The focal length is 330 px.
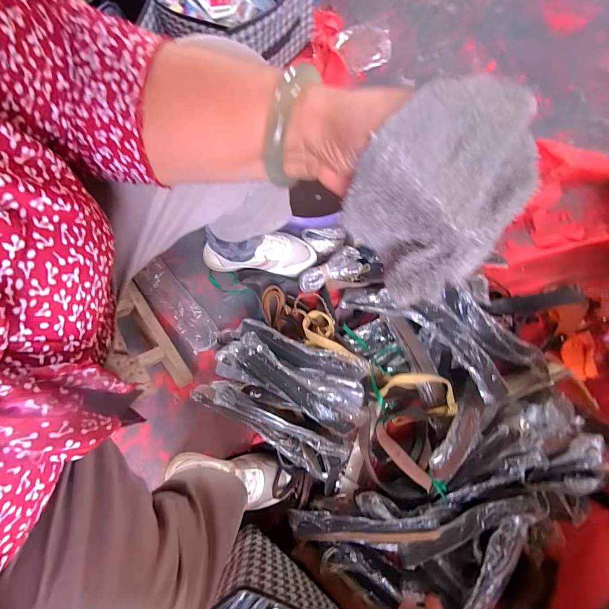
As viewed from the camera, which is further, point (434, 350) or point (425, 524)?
point (434, 350)

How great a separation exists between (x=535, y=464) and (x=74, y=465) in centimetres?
67.1

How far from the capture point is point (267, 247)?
68.3 centimetres

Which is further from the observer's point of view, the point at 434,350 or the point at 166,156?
the point at 434,350

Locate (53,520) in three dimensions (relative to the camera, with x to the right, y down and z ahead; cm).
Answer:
(-19.2, 16.5, 25.3)

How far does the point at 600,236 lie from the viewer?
0.792 metres

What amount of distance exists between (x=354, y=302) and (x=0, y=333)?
1.922 ft

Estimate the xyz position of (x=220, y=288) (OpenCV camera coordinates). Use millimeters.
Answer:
(-186, -35, 732)

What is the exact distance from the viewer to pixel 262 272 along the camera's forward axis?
730 millimetres

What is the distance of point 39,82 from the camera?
19.6cm

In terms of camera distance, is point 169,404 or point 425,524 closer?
point 425,524

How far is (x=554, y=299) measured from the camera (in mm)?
660

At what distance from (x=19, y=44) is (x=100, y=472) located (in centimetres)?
31.4

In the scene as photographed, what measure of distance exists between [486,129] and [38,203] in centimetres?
24.2

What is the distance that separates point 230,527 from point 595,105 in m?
1.305

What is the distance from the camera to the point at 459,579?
58.5 cm

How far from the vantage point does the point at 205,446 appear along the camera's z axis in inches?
26.49

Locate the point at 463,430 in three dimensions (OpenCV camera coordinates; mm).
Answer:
(272, 215, 567)

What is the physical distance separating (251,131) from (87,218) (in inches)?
4.90

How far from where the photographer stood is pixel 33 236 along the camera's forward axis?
0.186 m

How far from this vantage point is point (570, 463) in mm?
533

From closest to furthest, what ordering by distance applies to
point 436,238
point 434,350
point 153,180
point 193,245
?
point 436,238, point 153,180, point 434,350, point 193,245

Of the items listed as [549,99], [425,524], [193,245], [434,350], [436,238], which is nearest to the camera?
[436,238]
